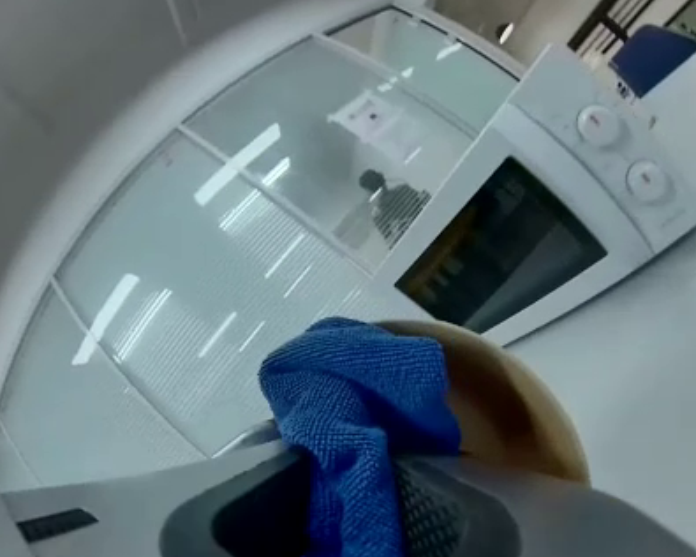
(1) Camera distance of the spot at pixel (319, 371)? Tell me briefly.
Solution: About 9.6 cm from the camera.
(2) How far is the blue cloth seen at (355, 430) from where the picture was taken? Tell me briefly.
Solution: 8.1 cm from the camera.
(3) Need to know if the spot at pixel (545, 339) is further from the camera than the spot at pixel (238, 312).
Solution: No.
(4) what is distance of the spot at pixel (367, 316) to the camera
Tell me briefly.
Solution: Approximately 105.8 cm.
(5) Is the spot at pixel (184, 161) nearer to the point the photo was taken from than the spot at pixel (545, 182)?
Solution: No.
